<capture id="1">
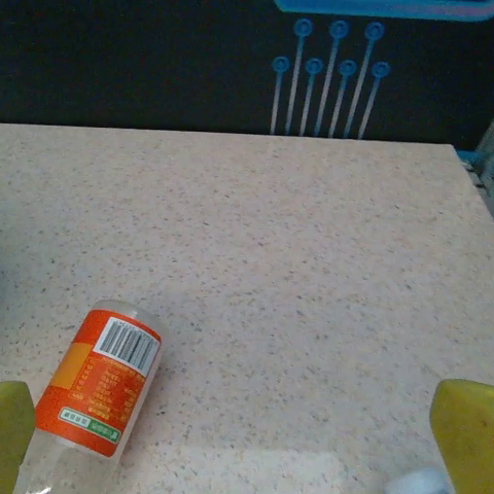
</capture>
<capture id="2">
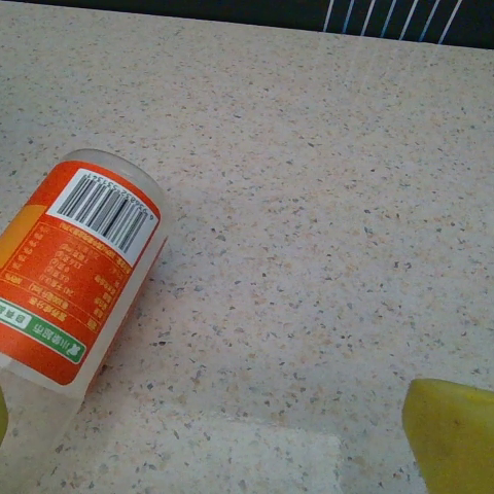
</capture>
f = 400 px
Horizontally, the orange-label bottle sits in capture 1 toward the left.
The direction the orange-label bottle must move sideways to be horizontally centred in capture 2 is right.
